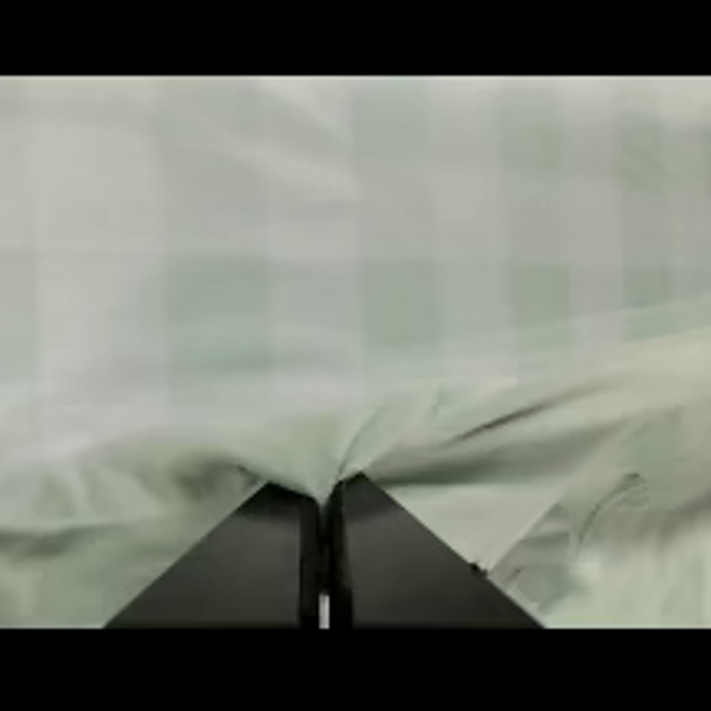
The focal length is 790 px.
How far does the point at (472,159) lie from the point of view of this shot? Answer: 337 mm.
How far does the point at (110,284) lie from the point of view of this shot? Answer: 245 mm.
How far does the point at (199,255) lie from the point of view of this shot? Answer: 262 mm.
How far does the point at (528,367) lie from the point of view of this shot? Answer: 345 mm.
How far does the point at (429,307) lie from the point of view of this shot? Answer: 317 mm.
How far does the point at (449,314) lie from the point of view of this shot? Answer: 322 mm.
